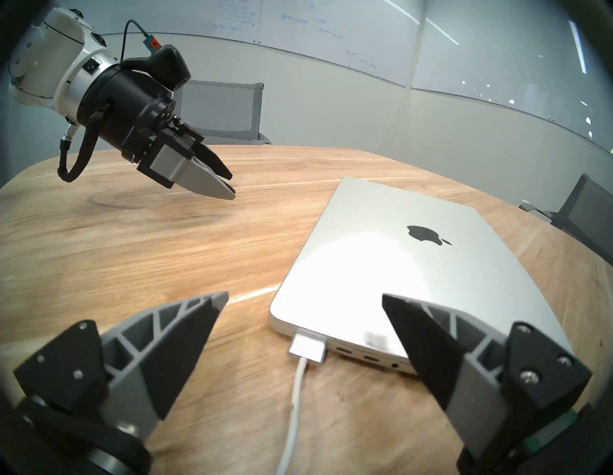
Tell me the distance between the spot at pixel (271, 124) and the MacBook at (411, 265). [centimeters]
=> roughly 198.0cm
Which is closest to the camera between the MacBook at (411, 265) and the spot at pixel (193, 335)?
=> the spot at pixel (193, 335)
In this picture, how far from the camera is the spot at pixel (418, 213)? [centimeters]
=> roughly 28.6cm
So how far away from us is the spot at pixel (458, 164) in this picture? [centimeters]
=> roughly 219.1cm
What's the distance between the spot at pixel (418, 213) and the spot at pixel (423, 206)? [centimeters]
=> roughly 3.7cm
Which is closer: the spot at pixel (114, 204), the spot at pixel (271, 124)?
=> the spot at pixel (114, 204)
